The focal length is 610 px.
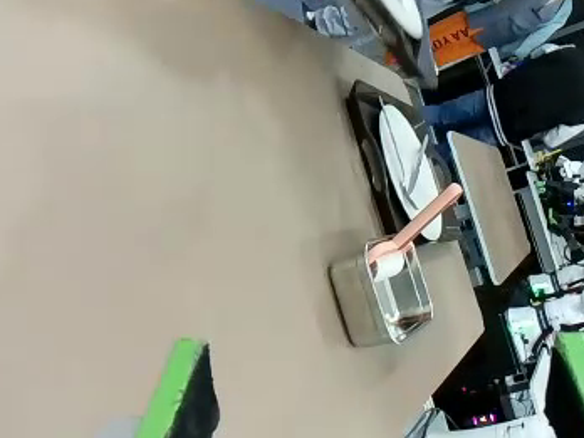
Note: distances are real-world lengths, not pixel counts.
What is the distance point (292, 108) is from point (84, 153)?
0.380 meters

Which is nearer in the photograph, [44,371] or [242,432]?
[44,371]

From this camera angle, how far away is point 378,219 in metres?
0.906

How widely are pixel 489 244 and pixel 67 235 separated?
1920mm

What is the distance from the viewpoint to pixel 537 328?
2.154 meters

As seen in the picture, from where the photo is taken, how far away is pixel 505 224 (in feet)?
8.242

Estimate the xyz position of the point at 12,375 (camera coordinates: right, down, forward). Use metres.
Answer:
(-0.164, 0.091, 0.322)

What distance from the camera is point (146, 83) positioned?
51.9 cm

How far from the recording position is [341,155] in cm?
86.0

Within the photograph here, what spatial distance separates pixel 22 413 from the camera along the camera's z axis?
319 millimetres

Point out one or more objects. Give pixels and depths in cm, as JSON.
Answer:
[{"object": "table", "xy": [59, 192], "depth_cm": 39.8}]

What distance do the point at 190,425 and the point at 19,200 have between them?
293 mm

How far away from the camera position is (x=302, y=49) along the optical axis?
33.50 inches

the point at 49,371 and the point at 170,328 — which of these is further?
the point at 170,328

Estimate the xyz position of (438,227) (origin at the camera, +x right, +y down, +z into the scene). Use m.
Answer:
(0.268, 0.017, 1.094)

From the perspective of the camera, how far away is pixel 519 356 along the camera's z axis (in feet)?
6.736

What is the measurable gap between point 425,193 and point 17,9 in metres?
0.845

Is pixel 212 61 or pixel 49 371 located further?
pixel 212 61
